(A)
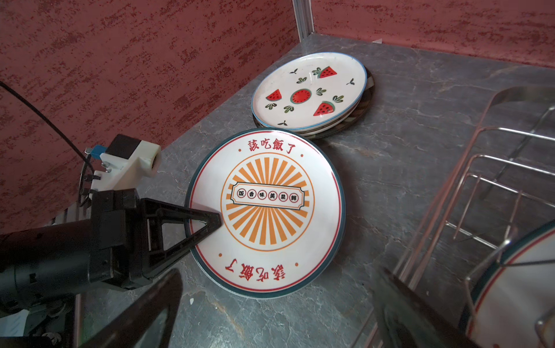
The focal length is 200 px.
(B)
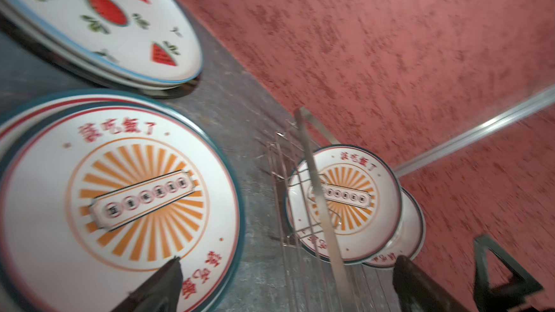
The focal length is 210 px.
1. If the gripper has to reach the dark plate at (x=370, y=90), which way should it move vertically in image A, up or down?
Up
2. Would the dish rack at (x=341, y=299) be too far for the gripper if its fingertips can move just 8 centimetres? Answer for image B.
Yes
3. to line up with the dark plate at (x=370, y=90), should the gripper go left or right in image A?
Right
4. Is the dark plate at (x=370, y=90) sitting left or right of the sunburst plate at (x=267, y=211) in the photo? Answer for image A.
Right
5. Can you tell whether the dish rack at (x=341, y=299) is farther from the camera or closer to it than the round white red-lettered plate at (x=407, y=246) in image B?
Closer
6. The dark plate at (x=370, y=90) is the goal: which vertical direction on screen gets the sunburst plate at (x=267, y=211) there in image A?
Up
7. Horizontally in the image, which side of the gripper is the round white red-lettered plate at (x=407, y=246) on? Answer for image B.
Right
